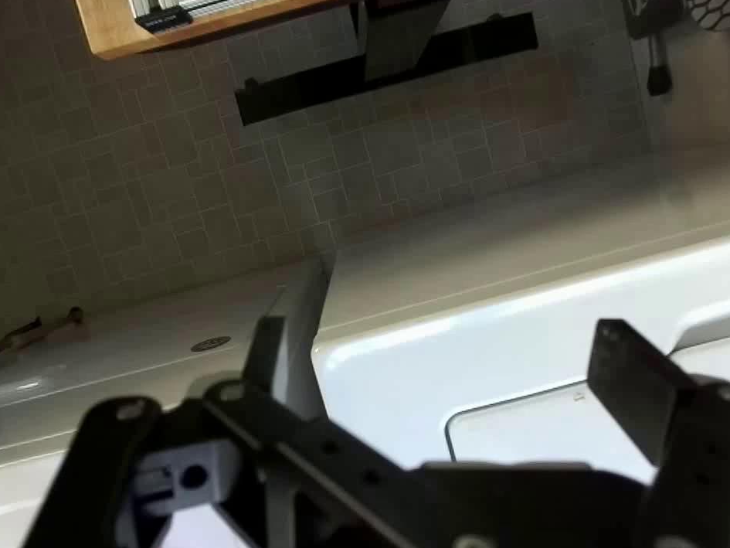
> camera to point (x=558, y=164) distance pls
110.4 cm
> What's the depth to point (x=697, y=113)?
96.6 cm
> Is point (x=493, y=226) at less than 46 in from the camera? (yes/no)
yes
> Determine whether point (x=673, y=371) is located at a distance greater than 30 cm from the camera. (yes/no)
no
